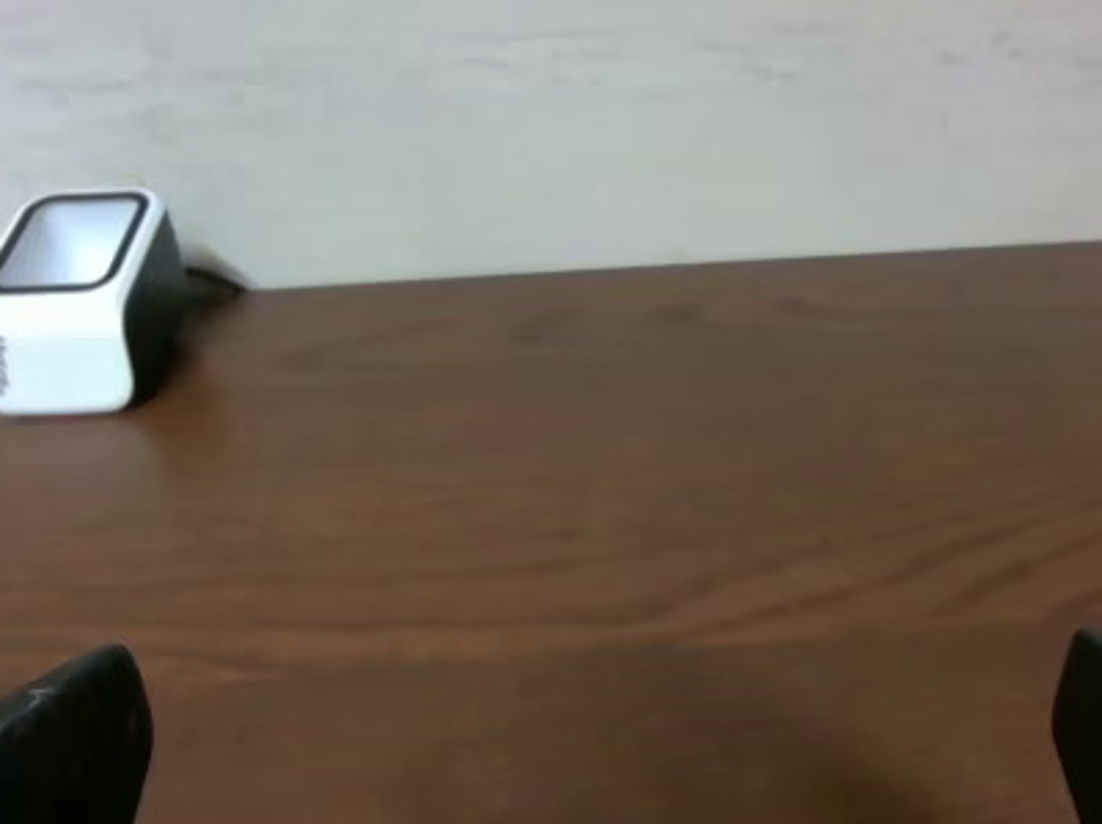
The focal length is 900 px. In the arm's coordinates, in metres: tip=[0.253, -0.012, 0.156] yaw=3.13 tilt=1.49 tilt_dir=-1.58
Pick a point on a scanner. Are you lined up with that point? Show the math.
Scanner: pixel (67, 300)
Where the gripper would land, going straight down: below the image
Offset right in the image ≈ -0.268 m
Offset up in the image ≈ 0.346 m
Image right, in the arm's axes = (cos(yaw), sin(yaw)) = (cos(3.13), sin(3.13)) = (-1.000, 0.012)
Image up, in the arm's axes = (-sin(yaw), cos(yaw)) = (-0.012, -1.000)
Move = offset right · image right + offset up · image up = -0.268 · (-1.000, 0.012) + 0.346 · (-0.012, -1.000) = (0.264, -0.349) m
Target = tip + move = (0.253, -0.012) + (0.264, -0.349) = (0.517, -0.361) m
Distance to move = √(0.264² + (-0.349)²) = 0.438 m
Lined up (within 0.02 m)? 0.438 ≥ 0.02, so no
